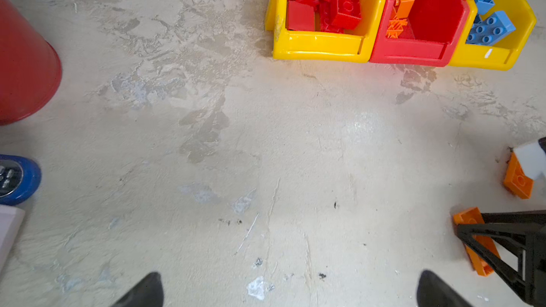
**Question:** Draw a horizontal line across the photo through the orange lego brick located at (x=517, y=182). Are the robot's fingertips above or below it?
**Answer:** below

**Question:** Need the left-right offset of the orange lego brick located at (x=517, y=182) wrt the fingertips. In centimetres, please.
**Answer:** right 29.2 cm

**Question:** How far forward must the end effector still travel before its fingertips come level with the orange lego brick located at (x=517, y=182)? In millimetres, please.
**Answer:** 208 mm

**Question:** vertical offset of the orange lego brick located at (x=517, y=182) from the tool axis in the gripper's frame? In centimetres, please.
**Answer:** down 11.2 cm

